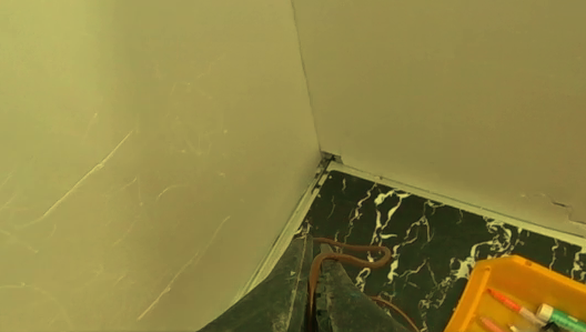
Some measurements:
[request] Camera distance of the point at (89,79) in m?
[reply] 0.364 m
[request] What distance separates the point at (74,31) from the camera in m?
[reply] 0.343 m
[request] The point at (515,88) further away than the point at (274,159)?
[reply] no
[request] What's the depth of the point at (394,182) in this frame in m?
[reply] 0.726 m
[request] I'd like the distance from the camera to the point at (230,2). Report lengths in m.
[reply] 0.481 m
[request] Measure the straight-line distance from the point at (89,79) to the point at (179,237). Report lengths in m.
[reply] 0.211 m
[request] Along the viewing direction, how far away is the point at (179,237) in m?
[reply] 0.520 m
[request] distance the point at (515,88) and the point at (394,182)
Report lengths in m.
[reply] 0.248 m
